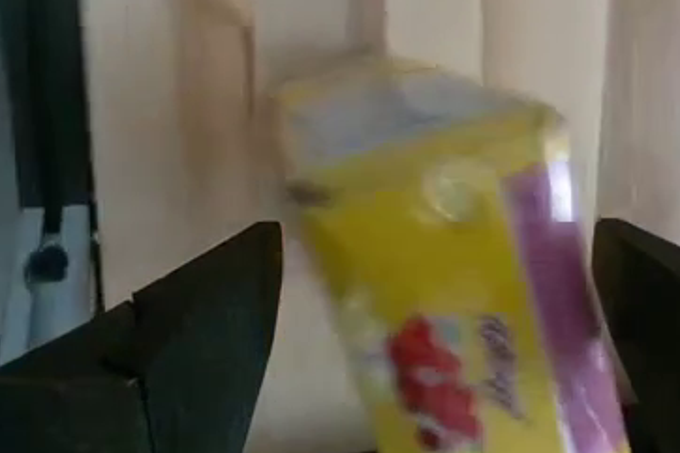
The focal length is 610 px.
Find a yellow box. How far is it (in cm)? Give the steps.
Location: (442, 262)
Opposite edges: (329, 300), (581, 249)
Size in the image = sqrt((581 - 329)^2 + (300 - 249)^2) = 257 px
True size ≈ 4.3 cm
Distance = focal length * true size / size in the image = 610 * 4.3 / 257 = 10.2 cm
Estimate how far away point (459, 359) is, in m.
0.099
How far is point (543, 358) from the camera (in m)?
0.100
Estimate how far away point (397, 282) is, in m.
0.098
